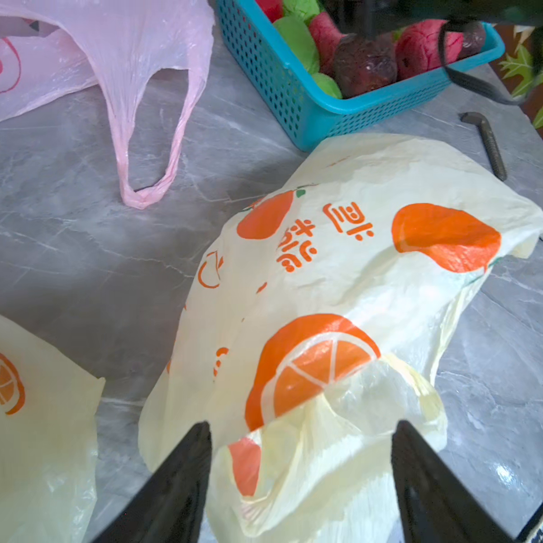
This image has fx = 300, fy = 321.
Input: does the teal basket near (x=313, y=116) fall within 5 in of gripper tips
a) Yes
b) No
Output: b
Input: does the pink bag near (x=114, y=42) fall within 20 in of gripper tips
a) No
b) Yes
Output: b
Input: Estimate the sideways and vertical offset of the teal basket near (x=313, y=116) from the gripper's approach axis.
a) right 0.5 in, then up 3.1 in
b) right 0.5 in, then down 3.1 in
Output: a
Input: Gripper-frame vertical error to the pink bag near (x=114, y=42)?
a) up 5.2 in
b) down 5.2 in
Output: a
